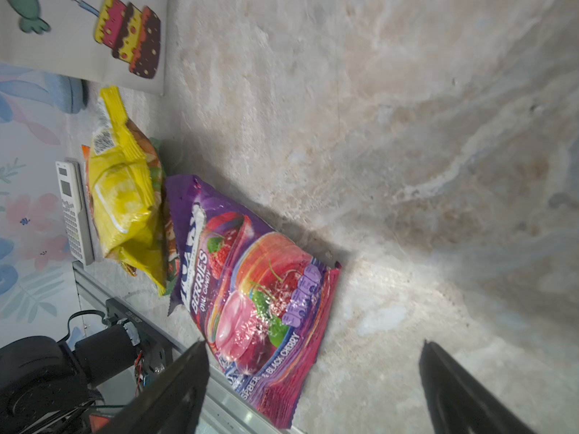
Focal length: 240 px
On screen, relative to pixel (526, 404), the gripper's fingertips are higher.
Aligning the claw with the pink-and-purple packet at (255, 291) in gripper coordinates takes 42 millimetres to the left and 22 millimetres down.
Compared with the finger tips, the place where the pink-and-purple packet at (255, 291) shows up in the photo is higher.
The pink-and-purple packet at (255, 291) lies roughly 74 millimetres from the fingertips.
